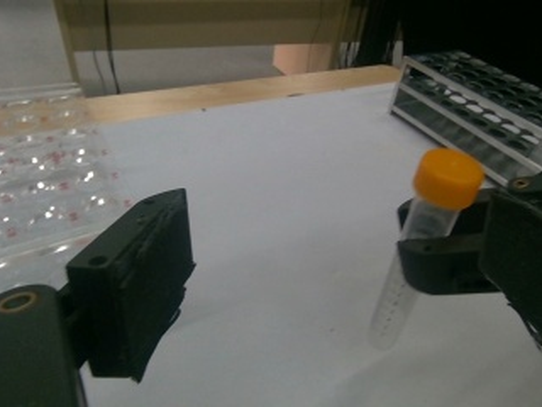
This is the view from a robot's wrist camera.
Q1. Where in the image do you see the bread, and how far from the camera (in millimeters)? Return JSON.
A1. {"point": null, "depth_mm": null}

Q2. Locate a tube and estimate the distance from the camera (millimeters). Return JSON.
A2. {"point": [425, 229], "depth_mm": 128}

